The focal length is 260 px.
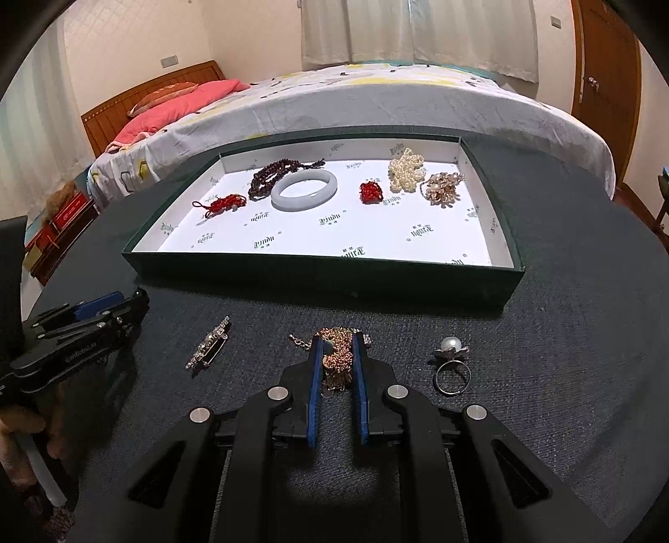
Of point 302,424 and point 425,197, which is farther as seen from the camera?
point 425,197

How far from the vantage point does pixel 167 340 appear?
6.21 inches

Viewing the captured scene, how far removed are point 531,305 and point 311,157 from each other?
288 mm

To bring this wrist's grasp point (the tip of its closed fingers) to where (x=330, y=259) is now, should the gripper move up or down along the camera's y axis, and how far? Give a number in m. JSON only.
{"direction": "up", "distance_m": 0.047}

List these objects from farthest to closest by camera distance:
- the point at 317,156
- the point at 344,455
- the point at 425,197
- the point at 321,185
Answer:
the point at 317,156 > the point at 321,185 > the point at 425,197 > the point at 344,455

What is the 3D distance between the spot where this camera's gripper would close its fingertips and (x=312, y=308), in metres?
0.041

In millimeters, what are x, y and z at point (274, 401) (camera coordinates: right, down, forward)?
(-19, 37, 71)

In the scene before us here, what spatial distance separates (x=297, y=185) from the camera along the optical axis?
267 millimetres

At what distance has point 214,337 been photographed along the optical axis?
0.478 ft

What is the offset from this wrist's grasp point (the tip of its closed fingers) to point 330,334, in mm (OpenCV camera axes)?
(-5, -7, 7)

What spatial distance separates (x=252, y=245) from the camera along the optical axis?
0.685 feet

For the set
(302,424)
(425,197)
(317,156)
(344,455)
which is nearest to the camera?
(302,424)

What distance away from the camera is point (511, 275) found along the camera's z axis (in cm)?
11.5

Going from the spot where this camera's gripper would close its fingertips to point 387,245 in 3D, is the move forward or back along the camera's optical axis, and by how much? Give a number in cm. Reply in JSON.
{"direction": "forward", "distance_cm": 5.7}

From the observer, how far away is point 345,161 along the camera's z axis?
290 mm

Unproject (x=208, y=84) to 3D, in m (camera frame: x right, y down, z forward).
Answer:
(-0.814, -1.230, 1.102)

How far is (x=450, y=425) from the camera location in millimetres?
63

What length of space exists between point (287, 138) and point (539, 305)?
0.490 metres

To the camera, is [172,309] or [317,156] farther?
[317,156]

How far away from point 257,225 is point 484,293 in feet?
0.642

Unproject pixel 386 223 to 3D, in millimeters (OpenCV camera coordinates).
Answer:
(39, -46, 203)

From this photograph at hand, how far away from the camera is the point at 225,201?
254 mm

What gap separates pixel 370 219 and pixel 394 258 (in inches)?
1.96

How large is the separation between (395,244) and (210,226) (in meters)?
0.188

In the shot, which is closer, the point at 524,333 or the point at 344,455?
the point at 344,455

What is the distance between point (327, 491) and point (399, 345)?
0.087 meters

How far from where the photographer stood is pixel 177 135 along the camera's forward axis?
0.577 m
